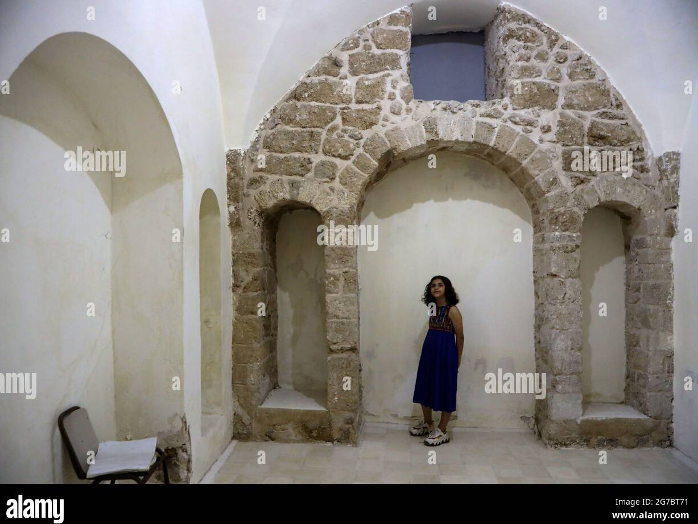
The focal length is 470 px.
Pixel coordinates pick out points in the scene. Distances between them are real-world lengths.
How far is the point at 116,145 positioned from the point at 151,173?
247 millimetres

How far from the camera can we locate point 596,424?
382 centimetres

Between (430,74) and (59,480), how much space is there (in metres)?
4.19

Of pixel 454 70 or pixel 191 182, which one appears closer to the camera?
pixel 191 182

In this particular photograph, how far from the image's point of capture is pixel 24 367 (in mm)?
2139

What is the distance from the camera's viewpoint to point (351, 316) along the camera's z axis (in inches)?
153

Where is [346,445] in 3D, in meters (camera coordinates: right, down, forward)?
(-0.02, 1.52, 3.87)

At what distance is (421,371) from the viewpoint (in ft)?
13.1

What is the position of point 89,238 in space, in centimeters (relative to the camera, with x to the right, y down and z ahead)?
(-150, -14, 270)

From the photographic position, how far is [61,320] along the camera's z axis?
2419 millimetres

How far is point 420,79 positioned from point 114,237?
10.1 feet

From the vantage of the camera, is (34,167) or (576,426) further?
(576,426)

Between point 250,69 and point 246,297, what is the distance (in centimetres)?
188

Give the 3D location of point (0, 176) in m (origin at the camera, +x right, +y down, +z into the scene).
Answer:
(-1.52, -0.37, 2.04)

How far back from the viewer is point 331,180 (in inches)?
154

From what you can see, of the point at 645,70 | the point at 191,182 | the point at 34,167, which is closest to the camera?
the point at 34,167

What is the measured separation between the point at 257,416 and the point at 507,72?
3.57 m

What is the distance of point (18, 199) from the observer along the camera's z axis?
2.12 m

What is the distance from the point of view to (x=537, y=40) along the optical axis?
3951 millimetres

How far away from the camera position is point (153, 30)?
2.62 meters

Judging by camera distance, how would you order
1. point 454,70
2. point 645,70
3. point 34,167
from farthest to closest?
point 454,70
point 645,70
point 34,167

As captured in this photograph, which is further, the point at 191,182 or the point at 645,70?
the point at 645,70

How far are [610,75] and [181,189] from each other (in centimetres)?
356
